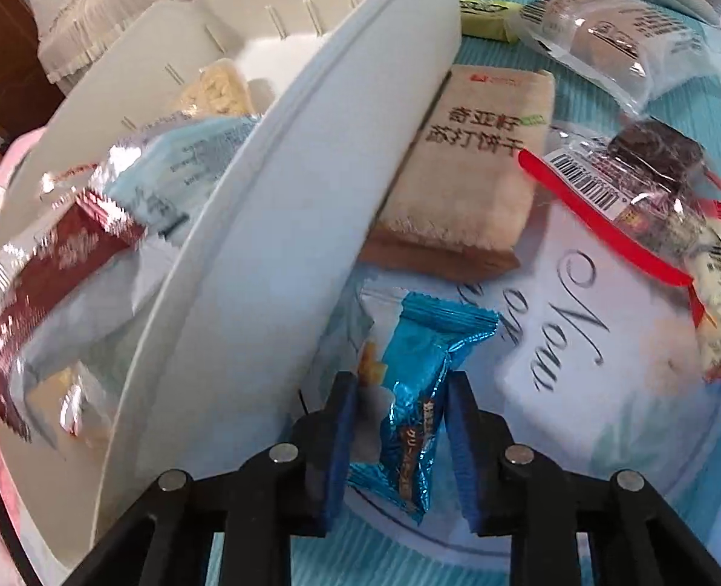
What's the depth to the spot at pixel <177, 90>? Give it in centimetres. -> 24.7
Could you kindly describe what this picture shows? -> A black two-fingered gripper is positioned around a shiny blue snack packet on a patterned blue surface, with other packaged snacks nearby and a white container holding more wrappers to the left.
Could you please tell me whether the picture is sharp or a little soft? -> The picture is a little soft, though the larger printed lettering is still readable.
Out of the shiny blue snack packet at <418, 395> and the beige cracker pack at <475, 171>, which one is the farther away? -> beige cracker pack
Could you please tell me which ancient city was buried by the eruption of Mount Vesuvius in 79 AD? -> Pompeii
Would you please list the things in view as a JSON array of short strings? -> ["black gripper fingers", "white container", "shiny blue snack packet", "brown paper-like packet with Chinese text", "clear packet with a red edge and a barcode", "dark red and silver wrapper", "light blue wrapper", "blue surface with a printed design"]
